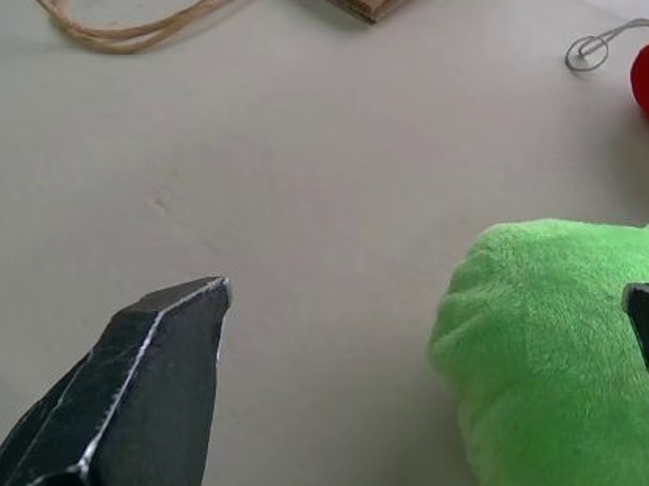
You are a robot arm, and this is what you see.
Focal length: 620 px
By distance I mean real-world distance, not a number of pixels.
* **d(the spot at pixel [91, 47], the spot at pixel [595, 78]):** 22.7 cm
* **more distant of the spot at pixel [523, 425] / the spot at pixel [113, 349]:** the spot at pixel [523, 425]
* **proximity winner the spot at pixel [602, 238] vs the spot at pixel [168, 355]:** the spot at pixel [168, 355]
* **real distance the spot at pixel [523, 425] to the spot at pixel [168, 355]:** 8.5 cm
